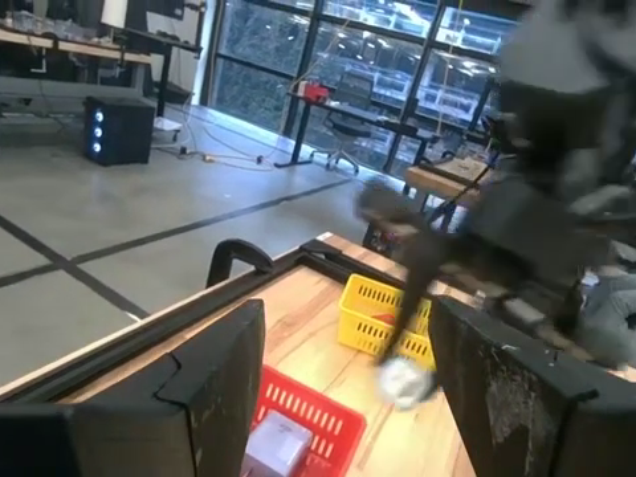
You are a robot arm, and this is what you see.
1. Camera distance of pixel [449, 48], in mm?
About 4083 millimeters from the camera.
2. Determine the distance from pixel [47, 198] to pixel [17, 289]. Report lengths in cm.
It's about 104.3 centimeters.
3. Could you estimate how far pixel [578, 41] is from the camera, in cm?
Maybe 20.8 centimeters.
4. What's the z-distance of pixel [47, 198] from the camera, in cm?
Looks like 261.2 centimeters.
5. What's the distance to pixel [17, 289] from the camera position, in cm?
Close to 177.3 centimeters.
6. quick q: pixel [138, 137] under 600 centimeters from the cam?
Yes
